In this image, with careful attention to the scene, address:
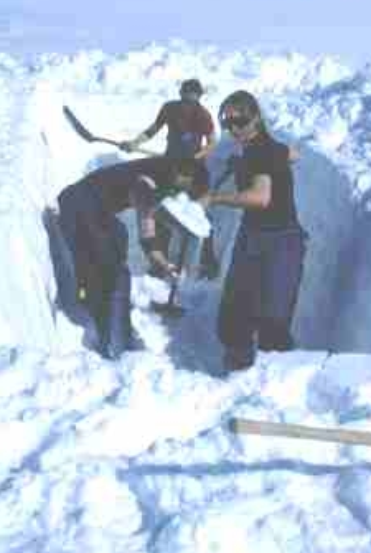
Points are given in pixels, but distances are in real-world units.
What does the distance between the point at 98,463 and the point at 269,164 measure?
269cm

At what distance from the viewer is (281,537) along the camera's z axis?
2.42 meters

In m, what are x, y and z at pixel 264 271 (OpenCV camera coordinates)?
(0.50, -0.03, 5.18)

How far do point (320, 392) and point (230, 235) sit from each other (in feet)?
17.6

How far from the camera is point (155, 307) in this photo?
23.1ft

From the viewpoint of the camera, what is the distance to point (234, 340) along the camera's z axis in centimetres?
538

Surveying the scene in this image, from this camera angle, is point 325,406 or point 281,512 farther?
point 325,406

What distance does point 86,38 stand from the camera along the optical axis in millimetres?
19545

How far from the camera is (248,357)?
212 inches

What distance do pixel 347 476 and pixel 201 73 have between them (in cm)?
996

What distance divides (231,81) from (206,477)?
9.58m

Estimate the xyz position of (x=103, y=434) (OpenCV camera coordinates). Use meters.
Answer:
(-0.29, 0.55, 2.89)

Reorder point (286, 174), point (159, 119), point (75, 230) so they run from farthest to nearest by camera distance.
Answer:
point (159, 119) > point (75, 230) > point (286, 174)

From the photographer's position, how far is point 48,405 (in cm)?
306

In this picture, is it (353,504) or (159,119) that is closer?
(353,504)

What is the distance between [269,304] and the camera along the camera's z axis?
5.21m

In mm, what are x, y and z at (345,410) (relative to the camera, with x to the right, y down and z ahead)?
(587, 489, 3049)

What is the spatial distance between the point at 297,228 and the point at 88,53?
854 centimetres

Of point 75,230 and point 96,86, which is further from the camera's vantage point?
point 96,86

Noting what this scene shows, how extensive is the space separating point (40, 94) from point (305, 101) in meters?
3.12

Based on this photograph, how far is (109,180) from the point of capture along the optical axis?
676 centimetres

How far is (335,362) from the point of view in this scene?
3.29 metres

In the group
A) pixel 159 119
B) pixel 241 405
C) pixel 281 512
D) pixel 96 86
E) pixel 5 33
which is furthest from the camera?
pixel 5 33
